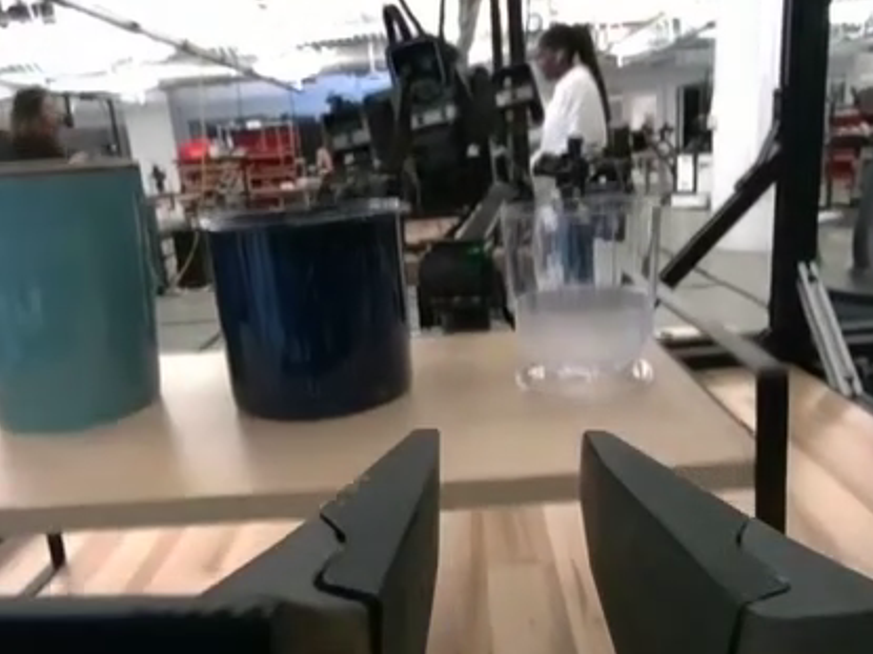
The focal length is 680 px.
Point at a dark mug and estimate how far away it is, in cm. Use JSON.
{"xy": [308, 310], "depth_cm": 28.2}
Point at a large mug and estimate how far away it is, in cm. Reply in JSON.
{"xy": [45, 289], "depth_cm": 28.2}
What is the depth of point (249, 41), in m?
4.41
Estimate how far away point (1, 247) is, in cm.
27.1
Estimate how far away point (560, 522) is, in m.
0.49
